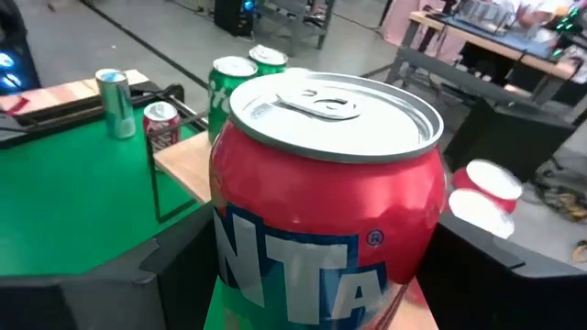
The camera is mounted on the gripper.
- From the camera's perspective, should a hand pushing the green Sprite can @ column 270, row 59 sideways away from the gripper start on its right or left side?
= right
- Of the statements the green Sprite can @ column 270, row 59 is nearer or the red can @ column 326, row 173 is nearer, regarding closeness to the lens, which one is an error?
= the green Sprite can is nearer
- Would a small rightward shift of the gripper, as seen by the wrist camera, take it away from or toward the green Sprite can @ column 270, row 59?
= away from
